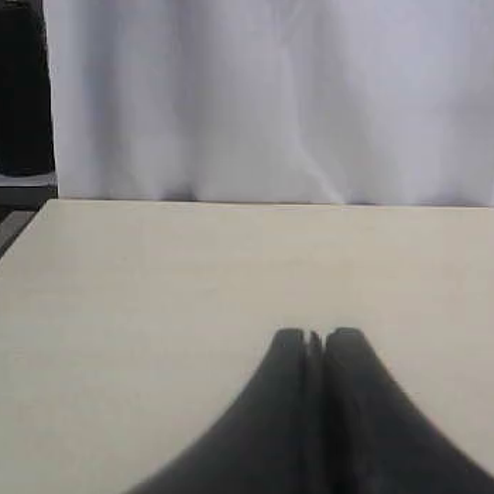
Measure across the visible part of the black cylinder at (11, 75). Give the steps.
Real span: about 19.3 cm
Edges: (0, 5), (28, 173)
Apparent span = sqrt((28 - 0)^2 + (173 - 5)^2) = 170 px
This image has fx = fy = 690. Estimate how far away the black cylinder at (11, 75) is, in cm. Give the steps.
Depth = focal length * real span / apparent span = 690 * 19.3 / 170 = 78.3 cm
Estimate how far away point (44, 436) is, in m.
0.399
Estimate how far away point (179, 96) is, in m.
0.634
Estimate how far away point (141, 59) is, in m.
0.617
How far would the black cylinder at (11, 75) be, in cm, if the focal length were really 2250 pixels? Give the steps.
Depth = focal length * real span / apparent span = 2250 * 19.3 / 170 = 255.4 cm
